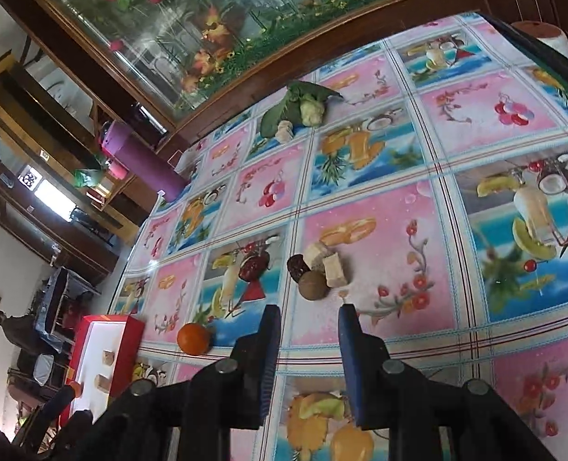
d(the dark date seen at (298,266), the spot at (216,75)) ... 1318 mm
camera depth of the brown round fruit seen at (313,285) ... 203 mm
the spot at (112,267)/the dark date seen at (298,266) farther from lens ... The spot at (112,267)
the spot at (536,239) camera distance ... 126 mm
the spot at (102,67) camera distance ... 1246 mm
deeper object, the spot at (404,15) vs the spot at (84,342) ... The spot at (404,15)
